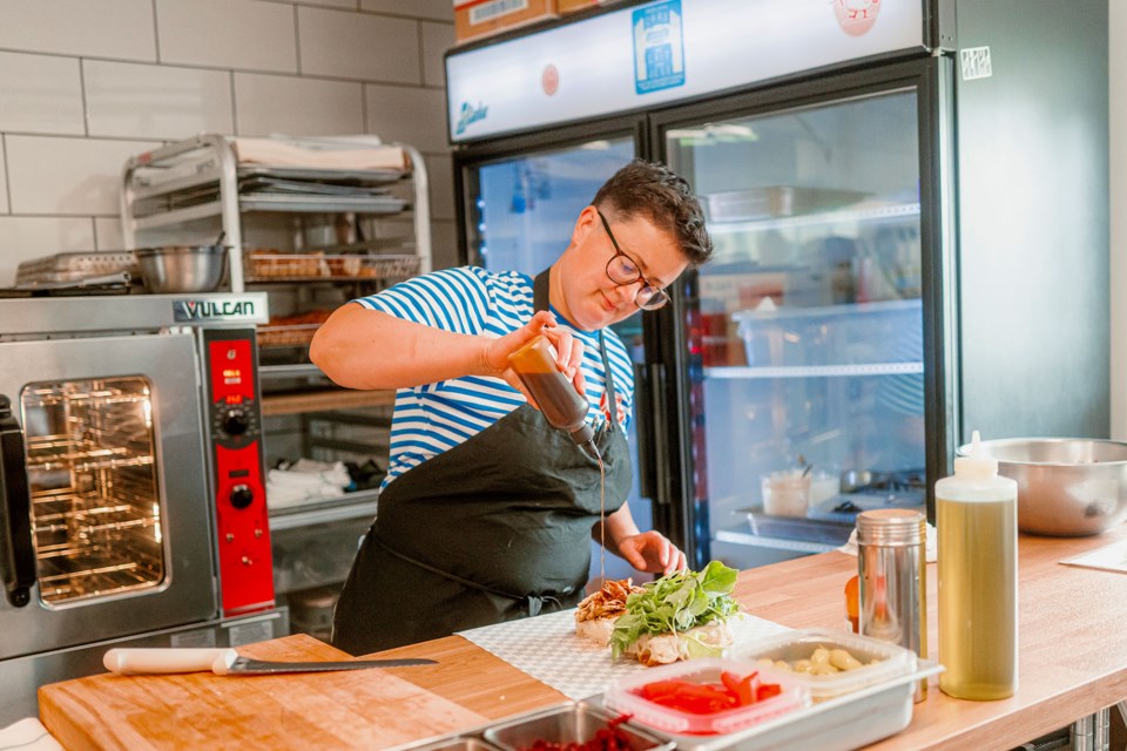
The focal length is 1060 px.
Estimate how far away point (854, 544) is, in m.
2.139
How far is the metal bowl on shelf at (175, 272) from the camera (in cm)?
273.2
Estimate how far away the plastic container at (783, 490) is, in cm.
327.3
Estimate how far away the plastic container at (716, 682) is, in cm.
118.0
